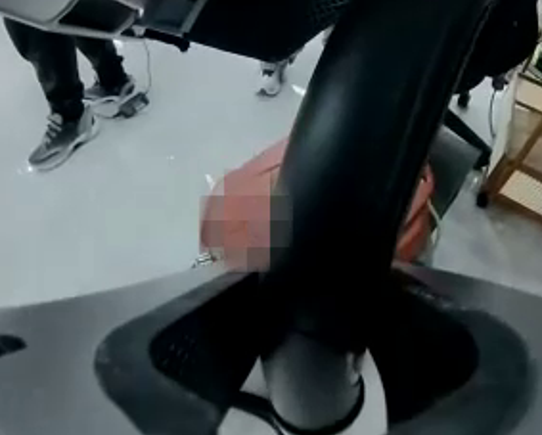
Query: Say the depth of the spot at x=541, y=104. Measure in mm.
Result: approximately 861 mm
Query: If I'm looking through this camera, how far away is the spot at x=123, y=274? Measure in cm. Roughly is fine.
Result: approximately 79 cm
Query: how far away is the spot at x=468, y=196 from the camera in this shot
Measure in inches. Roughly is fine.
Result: approximately 31 in
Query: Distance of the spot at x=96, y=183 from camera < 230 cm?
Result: yes
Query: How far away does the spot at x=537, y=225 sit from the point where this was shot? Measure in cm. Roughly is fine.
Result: approximately 69 cm
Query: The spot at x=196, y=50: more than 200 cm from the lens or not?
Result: no
